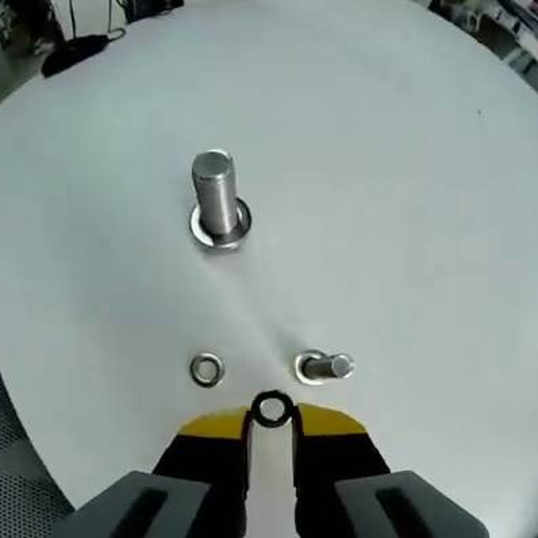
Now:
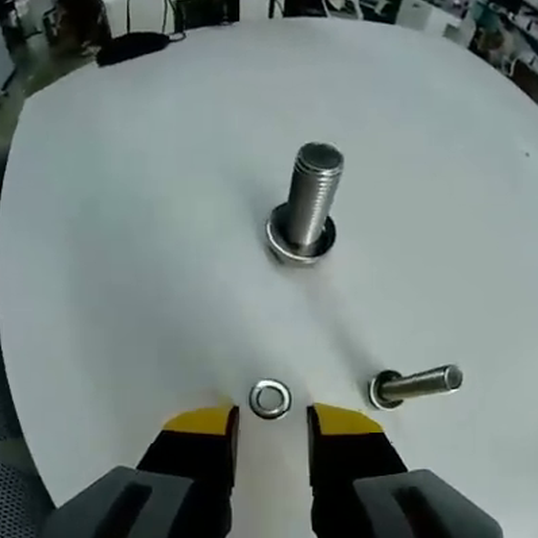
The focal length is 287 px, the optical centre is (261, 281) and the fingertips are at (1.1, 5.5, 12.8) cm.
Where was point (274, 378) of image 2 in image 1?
[210, 352]
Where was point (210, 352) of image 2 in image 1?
[157, 336]
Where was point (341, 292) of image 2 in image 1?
[263, 271]
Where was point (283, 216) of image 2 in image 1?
[200, 212]
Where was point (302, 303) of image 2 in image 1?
[228, 285]
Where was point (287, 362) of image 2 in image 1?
[221, 338]
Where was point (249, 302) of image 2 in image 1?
[183, 289]
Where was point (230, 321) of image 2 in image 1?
[170, 307]
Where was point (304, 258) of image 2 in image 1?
[225, 245]
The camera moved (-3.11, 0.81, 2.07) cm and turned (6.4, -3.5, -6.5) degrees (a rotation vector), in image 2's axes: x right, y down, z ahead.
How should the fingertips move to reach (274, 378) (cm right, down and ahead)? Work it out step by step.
Same point in image 1: (210, 352)
Lens distortion: small
Without the rotation = (210, 352) rotated by (-6.4, 3.5, 6.5) degrees = (217, 381)
Parallax in x = 217 - 274 = -57 px
Pixels from centre = 217 - 261 = -44 px
Depth = (focal length * move right - pixels from centre * move ahead) / parallax = (287 * (-3.11) - (-44) * 2.07) / (-57) = (-892.57 - (-91.08)) / (-57) = -801.49 / (-57) = 14.1 cm
Right of the camera ≈ 0.7 cm
Down from the camera ≈ 5.0 cm
Offset = (right, down, depth) - fingertips = (0.7, 5.0, 14.1) - (1.1, 5.5, 12.8) = (-0.4, -0.5, 1.3) cm
Is that point where the fingertips would close? maybe
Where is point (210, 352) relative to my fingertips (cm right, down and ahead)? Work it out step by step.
Same point in image 1: (157, 336)
Lens distortion: too large to triangulate
Depth ≈ 13.6 cm
Right of the camera ≈ -2.5 cm
Down from the camera ≈ 3.5 cm
Offset = (right, down, depth) - fingertips = (-2.5, 3.5, 13.6) - (1.1, 5.5, 12.8) = (-3.6, -2.0, 0.8) cm
Is that point where the fingertips would close? no
